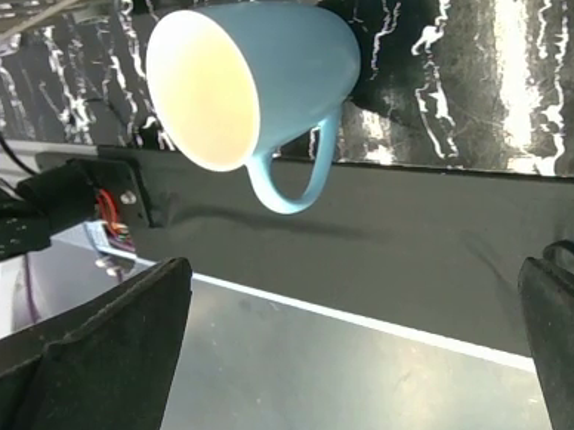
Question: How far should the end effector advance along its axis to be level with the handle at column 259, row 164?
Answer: 0.123 m

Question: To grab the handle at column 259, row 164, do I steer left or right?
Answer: Left

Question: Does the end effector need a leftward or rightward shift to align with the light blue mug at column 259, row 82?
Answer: Left

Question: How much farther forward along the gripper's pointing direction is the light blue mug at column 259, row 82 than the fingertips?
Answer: 0.134 m

